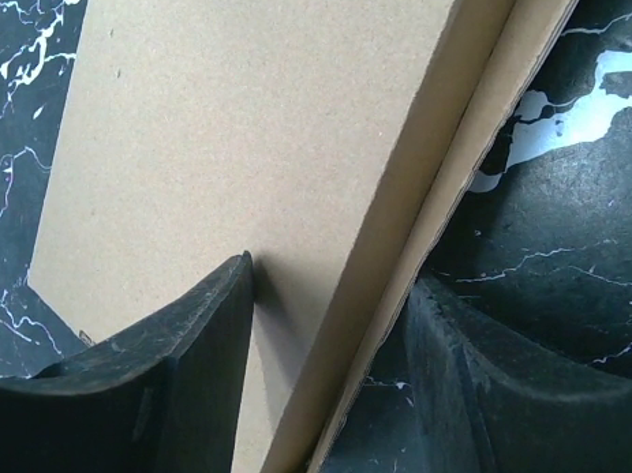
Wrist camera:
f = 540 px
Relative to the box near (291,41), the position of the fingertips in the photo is lower.
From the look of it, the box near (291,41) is 136 mm from the camera.
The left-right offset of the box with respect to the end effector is 9 mm to the left.
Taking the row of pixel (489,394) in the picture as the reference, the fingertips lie above it.
